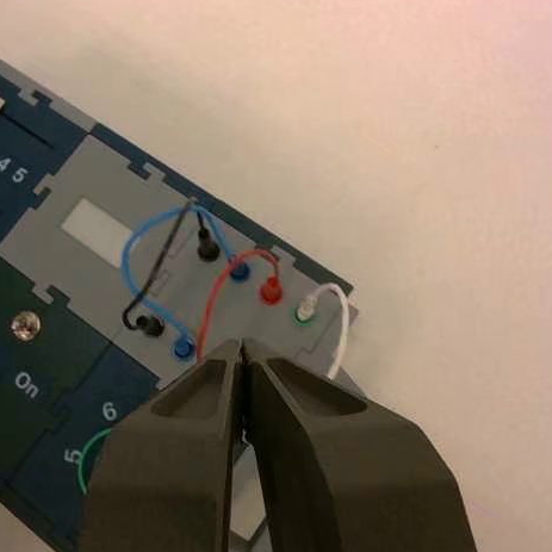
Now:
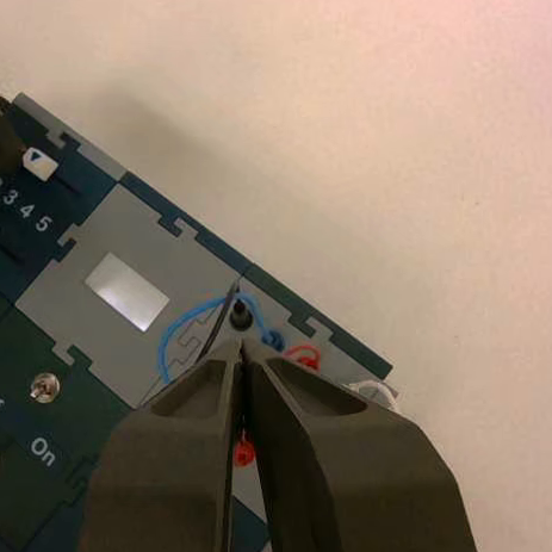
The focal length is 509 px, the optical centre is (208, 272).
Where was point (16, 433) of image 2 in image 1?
[0, 369]
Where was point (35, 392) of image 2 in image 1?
[16, 330]
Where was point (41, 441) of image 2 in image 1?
[24, 376]
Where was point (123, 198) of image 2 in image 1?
[94, 147]
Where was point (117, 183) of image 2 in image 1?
[88, 134]
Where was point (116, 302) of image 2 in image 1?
[91, 243]
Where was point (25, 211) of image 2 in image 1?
[2, 165]
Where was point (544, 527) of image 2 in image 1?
[510, 444]
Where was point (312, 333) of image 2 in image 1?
[277, 260]
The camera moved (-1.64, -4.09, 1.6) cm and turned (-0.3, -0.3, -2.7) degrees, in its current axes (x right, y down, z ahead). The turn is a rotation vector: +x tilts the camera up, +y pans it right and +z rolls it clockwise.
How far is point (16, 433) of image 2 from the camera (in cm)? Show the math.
In image 1: (0, 369)
Lens distortion: small
Corrected for the turn = (0, 369) rotated by (0.3, 0.3, 2.7) degrees = (-1, 356)
Disparity in y = 356 - 433 = -77 px
Pixels from centre = 356 - 272 = 84 px
Depth = (focal length * move down - pixels from centre * move ahead) / disparity = (509 * (-4.09) - 84 * 1.6) / (-77) = (-2081.81 - 134.4) / (-77) = -2216.21 / (-77) = 28.8 cm
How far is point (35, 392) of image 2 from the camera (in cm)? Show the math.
In image 1: (16, 330)
Lens distortion: small
Corrected for the turn = (16, 330) rotated by (0.3, 0.3, 2.7) degrees = (17, 318)
Disparity in y = 318 - 392 = -74 px
Pixels from centre = 318 - 272 = 46 px
Depth = (focal length * move down - pixels from centre * move ahead) / disparity = (509 * (-4.09) - 46 * 1.6) / (-74) = (-2081.81 - 73.6) / (-74) = -2155.41 / (-74) = 29.1 cm
